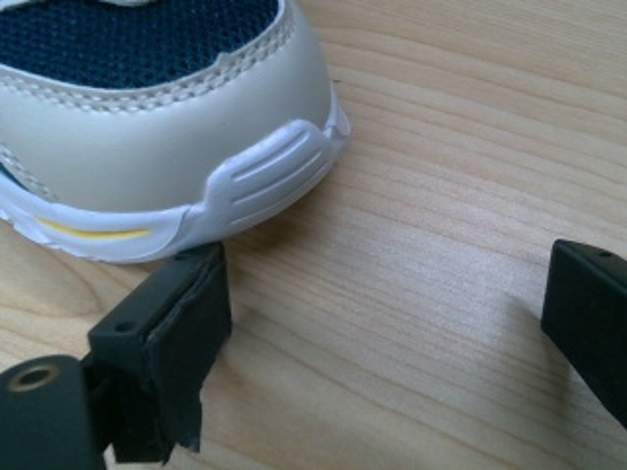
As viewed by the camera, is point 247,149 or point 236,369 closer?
point 247,149

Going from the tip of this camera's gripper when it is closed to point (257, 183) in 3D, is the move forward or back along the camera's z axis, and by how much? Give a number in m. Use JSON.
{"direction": "back", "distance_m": 0.035}

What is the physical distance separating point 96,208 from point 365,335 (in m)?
0.063

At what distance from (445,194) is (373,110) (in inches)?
1.52

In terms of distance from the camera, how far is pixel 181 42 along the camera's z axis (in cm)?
6.8

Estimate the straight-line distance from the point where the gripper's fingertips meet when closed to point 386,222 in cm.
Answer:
1.1

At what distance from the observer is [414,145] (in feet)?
0.422

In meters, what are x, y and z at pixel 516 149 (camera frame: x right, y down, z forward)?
(0.062, -0.026, 0.125)

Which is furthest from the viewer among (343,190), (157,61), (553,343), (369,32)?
(369,32)

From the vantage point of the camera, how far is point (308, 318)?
0.343 feet

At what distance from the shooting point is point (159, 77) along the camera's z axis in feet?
0.218

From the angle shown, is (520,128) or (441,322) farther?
(520,128)

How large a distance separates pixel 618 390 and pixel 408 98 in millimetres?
103

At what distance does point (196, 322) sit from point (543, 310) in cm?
7.8

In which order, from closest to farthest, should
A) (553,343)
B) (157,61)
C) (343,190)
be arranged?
1. (157,61)
2. (553,343)
3. (343,190)

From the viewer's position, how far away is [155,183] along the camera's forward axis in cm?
7.3

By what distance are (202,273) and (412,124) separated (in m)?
0.086

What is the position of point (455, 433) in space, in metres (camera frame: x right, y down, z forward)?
(0.031, 0.043, 0.089)

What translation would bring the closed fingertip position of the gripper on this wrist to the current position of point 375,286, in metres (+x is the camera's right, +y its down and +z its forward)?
(-0.003, 0.007, -0.004)

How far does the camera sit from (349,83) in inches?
5.66

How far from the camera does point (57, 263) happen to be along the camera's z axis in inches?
4.61

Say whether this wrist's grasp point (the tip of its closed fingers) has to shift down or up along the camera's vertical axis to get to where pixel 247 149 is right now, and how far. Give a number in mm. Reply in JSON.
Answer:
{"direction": "up", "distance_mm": 21}

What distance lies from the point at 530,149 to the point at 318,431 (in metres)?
0.100

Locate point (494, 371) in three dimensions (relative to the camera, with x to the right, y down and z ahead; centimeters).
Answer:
(4.2, 3.2, 9.5)

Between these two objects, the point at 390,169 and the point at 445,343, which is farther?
the point at 390,169

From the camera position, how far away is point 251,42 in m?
0.069

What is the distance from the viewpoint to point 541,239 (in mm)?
110
